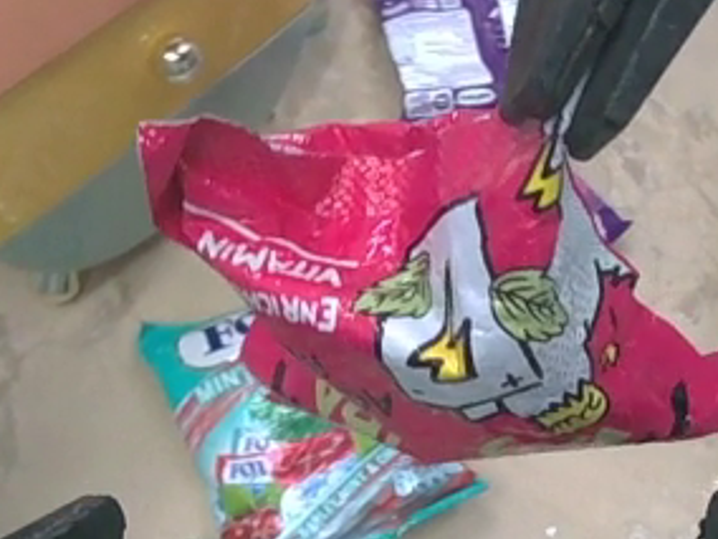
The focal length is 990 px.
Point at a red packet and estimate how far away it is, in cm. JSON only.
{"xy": [443, 302], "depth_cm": 12.0}
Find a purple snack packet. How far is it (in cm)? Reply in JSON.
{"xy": [443, 1], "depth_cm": 63.2}
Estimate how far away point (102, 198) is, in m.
0.472
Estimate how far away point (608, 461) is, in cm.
52.6
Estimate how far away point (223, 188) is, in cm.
13.0
